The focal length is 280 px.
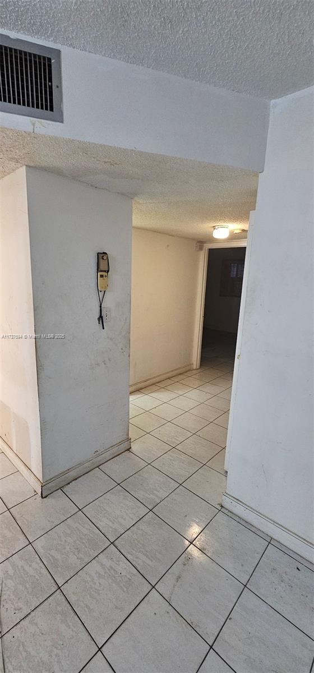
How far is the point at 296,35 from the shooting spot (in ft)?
3.25

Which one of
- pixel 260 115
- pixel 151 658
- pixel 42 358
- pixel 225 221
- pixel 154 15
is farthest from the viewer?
pixel 225 221

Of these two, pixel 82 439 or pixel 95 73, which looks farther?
pixel 82 439

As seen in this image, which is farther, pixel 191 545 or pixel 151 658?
pixel 191 545

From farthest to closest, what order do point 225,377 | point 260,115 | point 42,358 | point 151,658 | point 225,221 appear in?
point 225,377 → point 225,221 → point 42,358 → point 260,115 → point 151,658

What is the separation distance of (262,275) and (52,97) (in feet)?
4.07

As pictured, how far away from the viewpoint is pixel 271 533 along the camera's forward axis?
5.50 ft

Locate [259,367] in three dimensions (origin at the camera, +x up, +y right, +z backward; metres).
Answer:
(-0.18, 0.59, -1.62)

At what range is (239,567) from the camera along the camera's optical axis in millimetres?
1494

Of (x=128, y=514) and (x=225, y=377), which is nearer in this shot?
(x=128, y=514)

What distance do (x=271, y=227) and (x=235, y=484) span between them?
5.11 ft

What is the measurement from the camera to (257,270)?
1.55 m

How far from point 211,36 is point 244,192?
89 cm

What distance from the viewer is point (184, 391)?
12.3 feet

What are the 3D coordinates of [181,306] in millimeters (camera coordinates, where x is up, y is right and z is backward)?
(449, 373, -4207)

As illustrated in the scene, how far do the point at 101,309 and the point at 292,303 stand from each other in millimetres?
1243

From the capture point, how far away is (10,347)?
6.41ft

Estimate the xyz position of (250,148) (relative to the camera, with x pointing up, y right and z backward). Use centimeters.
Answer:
(94, 47, -141)

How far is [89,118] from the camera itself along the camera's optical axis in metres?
1.16

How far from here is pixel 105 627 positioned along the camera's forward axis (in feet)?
3.97

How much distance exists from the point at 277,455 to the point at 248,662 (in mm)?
850

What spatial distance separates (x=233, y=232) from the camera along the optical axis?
330cm

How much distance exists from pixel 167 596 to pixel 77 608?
0.42m
